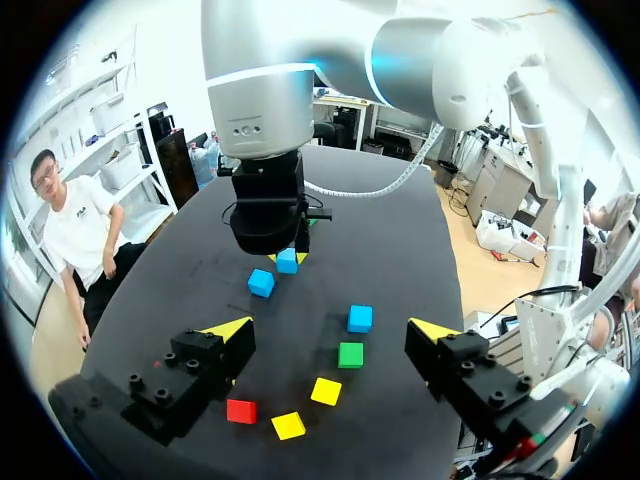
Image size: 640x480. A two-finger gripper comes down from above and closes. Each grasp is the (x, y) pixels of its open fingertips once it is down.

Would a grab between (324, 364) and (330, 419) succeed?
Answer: Yes

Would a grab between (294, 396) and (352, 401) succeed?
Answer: Yes

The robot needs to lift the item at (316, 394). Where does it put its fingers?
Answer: [[306, 386], [344, 397]]

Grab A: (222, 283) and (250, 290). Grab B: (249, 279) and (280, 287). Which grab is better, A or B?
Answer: B

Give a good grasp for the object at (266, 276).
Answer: [[246, 279], [280, 293]]

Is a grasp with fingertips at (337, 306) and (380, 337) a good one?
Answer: Yes

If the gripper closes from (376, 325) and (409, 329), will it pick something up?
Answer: No

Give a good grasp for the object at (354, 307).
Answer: [[340, 319], [375, 323]]

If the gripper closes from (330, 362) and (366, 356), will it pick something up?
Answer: Yes

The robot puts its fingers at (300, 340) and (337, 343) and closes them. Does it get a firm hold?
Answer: No

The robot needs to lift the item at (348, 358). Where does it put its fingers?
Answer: [[329, 357], [367, 357]]

